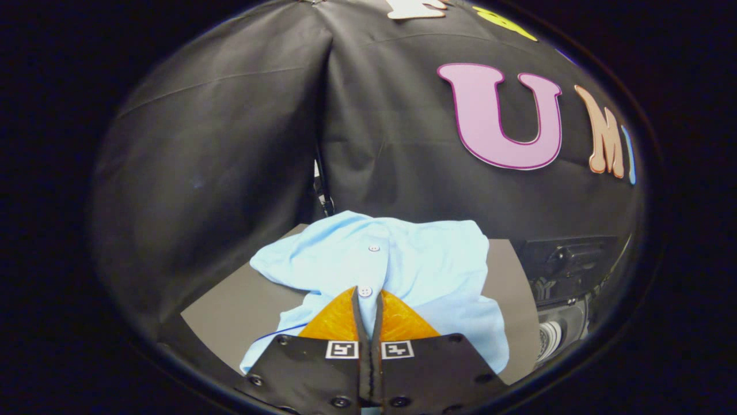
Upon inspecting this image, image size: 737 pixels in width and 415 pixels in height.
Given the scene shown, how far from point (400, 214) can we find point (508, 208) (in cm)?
27.0

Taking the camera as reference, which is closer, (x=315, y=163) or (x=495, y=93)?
(x=495, y=93)

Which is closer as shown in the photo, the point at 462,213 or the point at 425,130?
the point at 425,130

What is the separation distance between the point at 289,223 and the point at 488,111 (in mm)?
508

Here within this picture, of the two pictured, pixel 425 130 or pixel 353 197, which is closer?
pixel 425 130

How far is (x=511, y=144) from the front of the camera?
29.2cm

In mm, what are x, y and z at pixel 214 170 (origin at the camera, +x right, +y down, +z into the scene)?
(-287, -91, 242)

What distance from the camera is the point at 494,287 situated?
170 mm

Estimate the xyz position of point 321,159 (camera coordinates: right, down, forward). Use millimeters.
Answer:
(-123, -150, 420)

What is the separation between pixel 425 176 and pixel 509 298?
1.071 feet

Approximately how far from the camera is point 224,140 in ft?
0.780

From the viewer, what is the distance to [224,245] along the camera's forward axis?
0.283m

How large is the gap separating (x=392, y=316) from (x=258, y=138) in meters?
0.387

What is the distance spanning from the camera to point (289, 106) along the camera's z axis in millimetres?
311

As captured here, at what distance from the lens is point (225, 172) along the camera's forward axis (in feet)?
0.853

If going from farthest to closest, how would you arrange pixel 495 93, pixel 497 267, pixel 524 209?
pixel 524 209
pixel 495 93
pixel 497 267

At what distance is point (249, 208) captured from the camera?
31.9 cm

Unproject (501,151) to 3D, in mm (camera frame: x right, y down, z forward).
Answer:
(269, -154, 310)

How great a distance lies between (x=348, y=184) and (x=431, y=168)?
19.5 centimetres

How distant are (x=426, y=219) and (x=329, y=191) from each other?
0.820ft

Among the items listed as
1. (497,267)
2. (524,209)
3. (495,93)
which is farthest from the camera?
(524,209)

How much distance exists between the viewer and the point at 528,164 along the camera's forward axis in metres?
0.294

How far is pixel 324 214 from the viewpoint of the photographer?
454 millimetres
